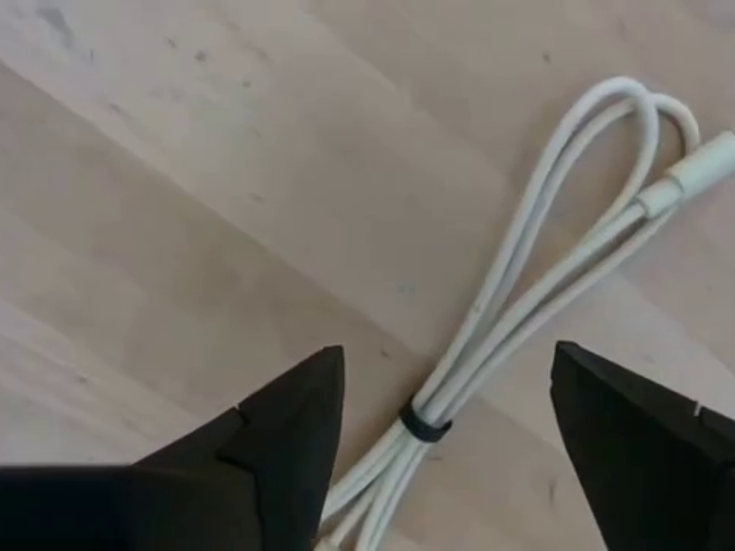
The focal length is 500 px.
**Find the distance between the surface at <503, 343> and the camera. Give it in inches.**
Somewhere near 5.1 in.

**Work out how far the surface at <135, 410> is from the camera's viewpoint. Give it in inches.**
About 5.2 in.

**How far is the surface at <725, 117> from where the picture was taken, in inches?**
Roughly 4.4 in from the viewpoint.

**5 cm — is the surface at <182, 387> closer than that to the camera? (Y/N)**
N

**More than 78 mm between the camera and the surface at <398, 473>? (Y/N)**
Y

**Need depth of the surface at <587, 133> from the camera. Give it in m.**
Its depth is about 0.113 m.

